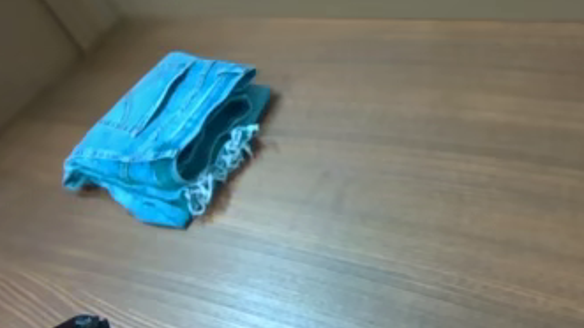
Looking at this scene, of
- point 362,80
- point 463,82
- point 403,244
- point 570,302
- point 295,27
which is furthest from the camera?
point 295,27

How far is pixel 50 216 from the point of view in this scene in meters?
0.80

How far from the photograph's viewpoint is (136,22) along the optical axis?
110.6 cm

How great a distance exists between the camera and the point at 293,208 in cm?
64.2

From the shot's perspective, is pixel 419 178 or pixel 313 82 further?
pixel 313 82

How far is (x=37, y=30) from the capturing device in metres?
1.04

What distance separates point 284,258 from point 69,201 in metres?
0.35

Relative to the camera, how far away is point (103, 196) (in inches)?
31.10

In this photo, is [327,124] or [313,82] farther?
[313,82]

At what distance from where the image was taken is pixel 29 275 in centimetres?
74.0

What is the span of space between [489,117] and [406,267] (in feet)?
0.66

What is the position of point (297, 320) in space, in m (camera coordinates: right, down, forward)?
(0.007, 0.145, 0.547)

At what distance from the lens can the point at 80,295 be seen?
684 mm

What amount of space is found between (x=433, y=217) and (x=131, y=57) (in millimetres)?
663

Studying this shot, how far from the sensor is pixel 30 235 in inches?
31.17

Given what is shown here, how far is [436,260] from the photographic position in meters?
0.53

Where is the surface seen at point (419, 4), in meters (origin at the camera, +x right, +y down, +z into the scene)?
(0.174, -0.218, 0.757)

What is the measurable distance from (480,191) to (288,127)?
273 mm

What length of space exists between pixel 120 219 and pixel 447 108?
0.42 m

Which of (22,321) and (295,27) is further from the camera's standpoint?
(295,27)

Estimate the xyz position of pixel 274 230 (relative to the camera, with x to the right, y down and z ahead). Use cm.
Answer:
(-1.6, 7.1, 63.2)

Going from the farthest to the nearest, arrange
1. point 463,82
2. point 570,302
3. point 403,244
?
point 463,82 > point 403,244 > point 570,302

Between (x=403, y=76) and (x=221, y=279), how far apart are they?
1.077 feet
